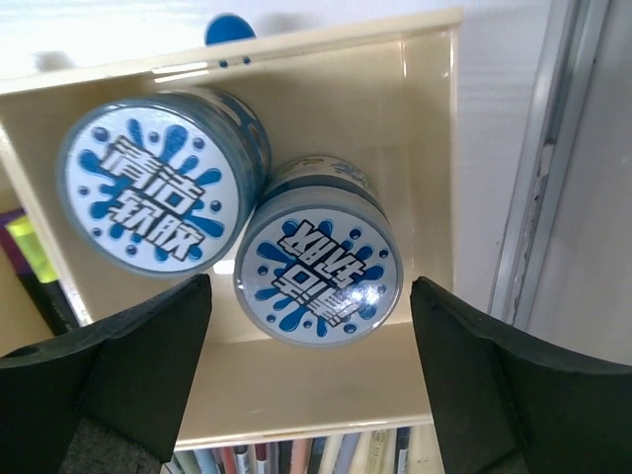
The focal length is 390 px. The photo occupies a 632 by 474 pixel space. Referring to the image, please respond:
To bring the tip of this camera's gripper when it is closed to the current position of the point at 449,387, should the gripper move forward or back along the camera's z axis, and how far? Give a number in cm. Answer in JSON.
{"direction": "back", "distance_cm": 4.6}

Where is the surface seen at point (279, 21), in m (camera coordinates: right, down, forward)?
(-0.020, -0.096, 0.173)

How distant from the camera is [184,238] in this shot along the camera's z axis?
13.6cm

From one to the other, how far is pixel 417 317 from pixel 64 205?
0.422 feet

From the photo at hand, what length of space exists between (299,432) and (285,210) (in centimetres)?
11.2

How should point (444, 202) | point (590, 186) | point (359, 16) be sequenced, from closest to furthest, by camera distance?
point (444, 202) < point (359, 16) < point (590, 186)

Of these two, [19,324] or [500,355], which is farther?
[19,324]

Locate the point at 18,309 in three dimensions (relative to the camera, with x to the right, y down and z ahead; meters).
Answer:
(-0.165, 0.040, 0.206)

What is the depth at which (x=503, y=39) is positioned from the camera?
0.584ft

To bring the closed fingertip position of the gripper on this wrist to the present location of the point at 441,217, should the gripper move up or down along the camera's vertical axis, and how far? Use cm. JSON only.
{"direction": "up", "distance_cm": 2.6}

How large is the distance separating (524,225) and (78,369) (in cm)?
27.7

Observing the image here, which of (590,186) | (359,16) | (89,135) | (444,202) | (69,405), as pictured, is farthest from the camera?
(590,186)

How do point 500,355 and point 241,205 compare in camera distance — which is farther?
point 241,205

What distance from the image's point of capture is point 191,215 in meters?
0.133

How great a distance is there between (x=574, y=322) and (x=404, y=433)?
0.472 ft

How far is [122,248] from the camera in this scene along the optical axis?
137mm

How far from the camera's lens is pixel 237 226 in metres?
0.134

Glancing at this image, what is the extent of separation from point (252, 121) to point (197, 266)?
70 mm

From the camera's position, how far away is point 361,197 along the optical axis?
14.4cm

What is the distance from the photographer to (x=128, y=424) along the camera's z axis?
0.089 m

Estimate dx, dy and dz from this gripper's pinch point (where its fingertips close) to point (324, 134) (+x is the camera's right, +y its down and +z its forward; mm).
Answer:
(6, -68, 43)

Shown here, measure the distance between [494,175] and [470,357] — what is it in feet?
0.472

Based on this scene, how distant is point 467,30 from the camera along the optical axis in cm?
17.6

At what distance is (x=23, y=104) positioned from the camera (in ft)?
0.426

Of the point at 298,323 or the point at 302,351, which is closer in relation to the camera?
the point at 298,323

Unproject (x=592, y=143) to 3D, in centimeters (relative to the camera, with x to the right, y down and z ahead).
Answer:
(16.3, -5.5, 23.3)

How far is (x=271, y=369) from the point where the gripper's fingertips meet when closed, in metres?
0.094
